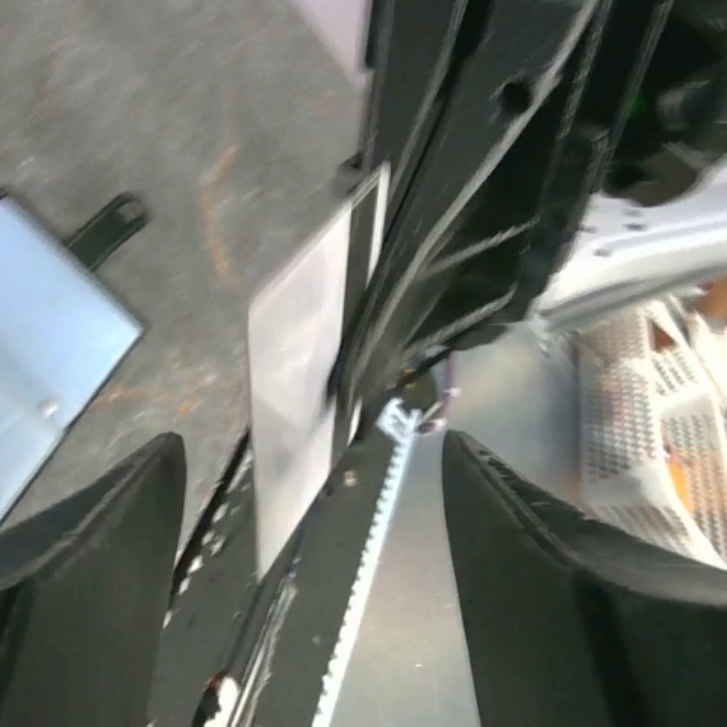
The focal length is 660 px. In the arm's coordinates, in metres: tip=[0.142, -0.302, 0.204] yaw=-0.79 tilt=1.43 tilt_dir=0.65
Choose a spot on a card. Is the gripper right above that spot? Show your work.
Card: at (296, 365)
Spot straight below the gripper: (310, 447)
Error right in the picture ≈ -0.021 m
Error up in the picture ≈ 0.006 m
Picture right, in the arm's axes = (cos(yaw), sin(yaw)) = (cos(-0.79), sin(-0.79)) = (0.704, -0.710)
Picture up, in the arm's axes = (-sin(yaw), cos(yaw)) = (0.710, 0.704)
Move = error right × picture right + error up × picture up = -0.021 × (0.704, -0.710) + 0.006 × (0.710, 0.704) = (-0.011, 0.019) m
New position = tip + move = (0.142, -0.302) + (-0.011, 0.019) = (0.131, -0.283) m
Length of the move = √((-0.011)² + 0.019²) = 0.022 m
Lined up (within 0.02 m)? 0.022 ≥ 0.02, so no
